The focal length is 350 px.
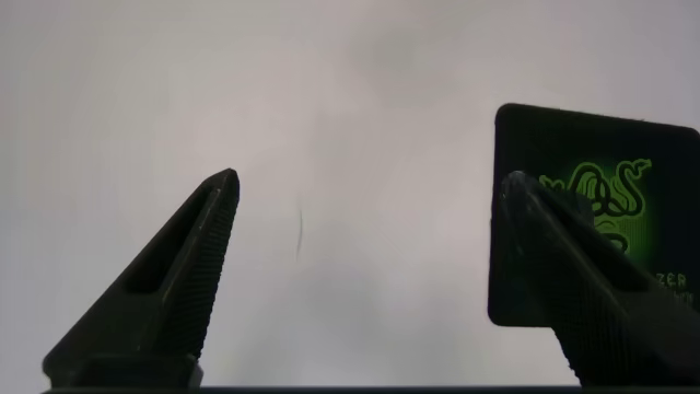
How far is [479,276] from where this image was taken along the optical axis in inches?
15.04

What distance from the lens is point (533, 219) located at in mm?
98

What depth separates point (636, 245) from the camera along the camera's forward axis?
41.2cm

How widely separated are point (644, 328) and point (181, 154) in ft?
1.189

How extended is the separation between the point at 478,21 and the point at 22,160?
1.620ft

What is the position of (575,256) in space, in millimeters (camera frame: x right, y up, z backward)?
(54, -14, -81)

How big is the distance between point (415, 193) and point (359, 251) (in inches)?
3.40

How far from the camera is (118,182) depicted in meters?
0.337

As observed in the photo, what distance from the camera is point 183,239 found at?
0.090 meters

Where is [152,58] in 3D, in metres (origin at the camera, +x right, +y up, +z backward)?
(-0.192, 0.138, -0.353)

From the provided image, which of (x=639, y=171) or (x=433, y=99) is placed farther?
(x=639, y=171)

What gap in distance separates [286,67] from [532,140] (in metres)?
0.288

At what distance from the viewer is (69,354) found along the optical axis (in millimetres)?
62

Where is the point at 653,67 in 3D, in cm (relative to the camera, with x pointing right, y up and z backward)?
(38.6, 16.0, -43.5)

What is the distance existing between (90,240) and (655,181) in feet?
2.052

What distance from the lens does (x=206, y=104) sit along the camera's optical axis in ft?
1.168

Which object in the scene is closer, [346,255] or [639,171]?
[346,255]

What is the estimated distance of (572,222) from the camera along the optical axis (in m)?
0.089

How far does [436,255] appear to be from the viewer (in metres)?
0.378

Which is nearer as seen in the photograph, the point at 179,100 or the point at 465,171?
the point at 179,100

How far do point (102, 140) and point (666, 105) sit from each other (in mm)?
643
